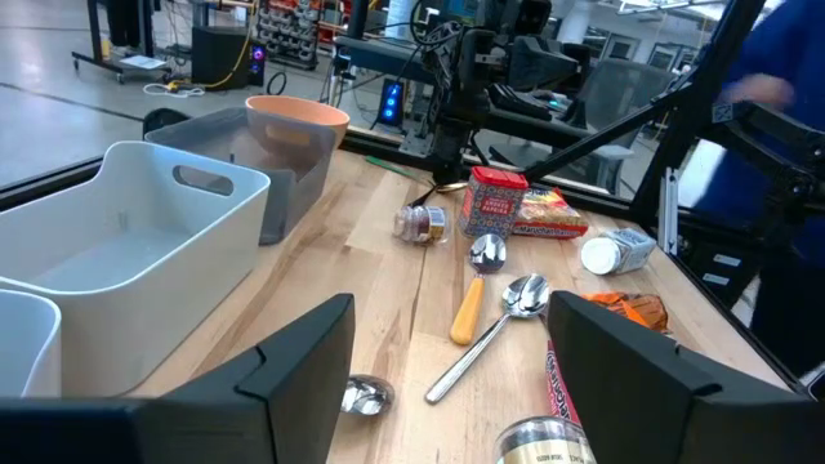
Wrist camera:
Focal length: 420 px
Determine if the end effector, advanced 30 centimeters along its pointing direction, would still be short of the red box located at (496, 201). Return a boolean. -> true
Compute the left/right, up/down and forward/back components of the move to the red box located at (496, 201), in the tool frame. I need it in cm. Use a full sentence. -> The fingertips will meet the red box located at (496, 201) after a gripper-frame move of 9 centimeters to the right, 8 centimeters down and 40 centimeters forward.
